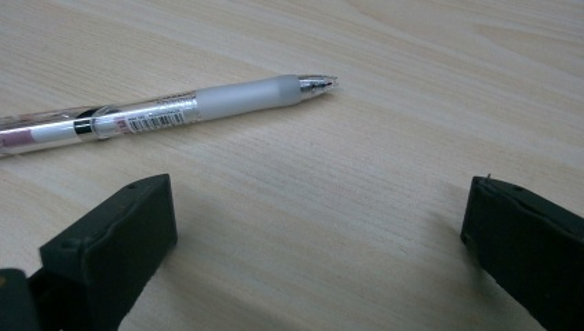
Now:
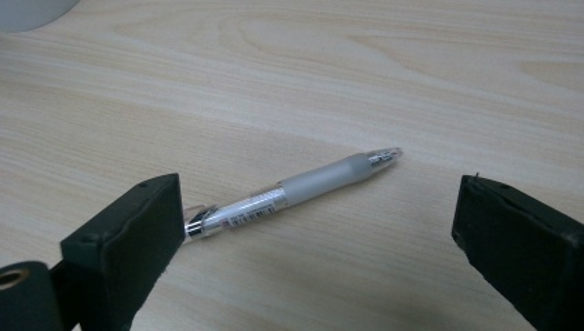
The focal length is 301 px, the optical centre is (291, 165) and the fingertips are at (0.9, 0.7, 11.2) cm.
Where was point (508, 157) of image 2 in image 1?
[452, 107]
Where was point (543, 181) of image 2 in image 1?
[484, 134]
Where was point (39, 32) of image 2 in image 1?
out of view
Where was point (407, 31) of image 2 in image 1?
out of view
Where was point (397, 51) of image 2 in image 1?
out of view
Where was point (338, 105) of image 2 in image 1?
[282, 36]
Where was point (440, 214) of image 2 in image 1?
[368, 151]
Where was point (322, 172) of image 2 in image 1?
[244, 88]
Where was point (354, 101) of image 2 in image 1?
[301, 34]
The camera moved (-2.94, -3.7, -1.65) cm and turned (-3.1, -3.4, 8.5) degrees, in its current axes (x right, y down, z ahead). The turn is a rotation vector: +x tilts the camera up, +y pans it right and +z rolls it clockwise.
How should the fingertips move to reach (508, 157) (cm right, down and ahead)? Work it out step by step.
Same point in image 1: (452, 107)
Lens distortion: small
Corrected for the turn = (452, 107) rotated by (3.1, 3.4, -8.5) degrees = (466, 62)
Disparity in y = 62 - 157 = -95 px
Pixels from centre = 62 - 165 = -103 px
Depth = (focal length · move down - pixels from centre · move ahead) / disparity = (301 · (-3.7) - (-103) · (-1.65)) / (-95) = (-1113.7 - 169.95) / (-95) = -1283.65 / (-95) = 13.5 cm
Right of the camera ≈ 9.9 cm
Down from the camera ≈ -0.3 cm
Offset = (right, down, depth) - fingertips = (9.9, -0.3, 13.5) - (0.9, 0.7, 11.2) = (9.0, -1.0, 2.3) cm
Between the fingers? no
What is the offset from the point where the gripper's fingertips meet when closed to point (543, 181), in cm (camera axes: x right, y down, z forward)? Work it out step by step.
Same point in image 1: (484, 134)
Lens distortion: small
Corrected for the turn = (484, 134) rotated by (3.1, 3.4, -8.5) degrees = (504, 85)
Disparity in y = 85 - 181 = -96 px
Pixels from centre = 85 - 165 = -80 px
Depth = (focal length · move down - pixels from centre · move ahead) / disparity = (301 · (-3.7) - (-80) · (-1.65)) / (-96) = (-1113.7 - 132) / (-96) = -1245.7 / (-96) = 13.0 cm
Right of the camera = (x - centre x) · depth / focal length = (543 - 291) · 13.0 / 301 = 10.9 cm
Down from the camera = (y - centre y) · depth / focal length = (181 - 165) · 13.0 / 301 = 0.7 cm
Offset = (right, down, depth) - fingertips = (10.9, 0.7, 13.0) - (0.9, 0.7, 11.2) = (10.0, 0.0, 1.8) cm
Between the fingers? no
